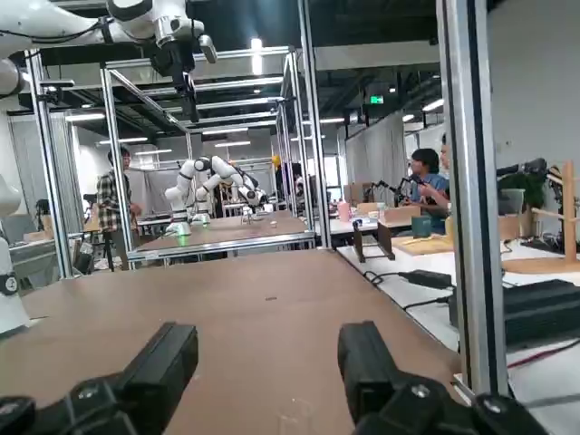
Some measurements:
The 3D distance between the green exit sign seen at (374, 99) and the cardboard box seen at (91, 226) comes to 518 cm.
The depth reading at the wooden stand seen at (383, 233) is 145 cm.
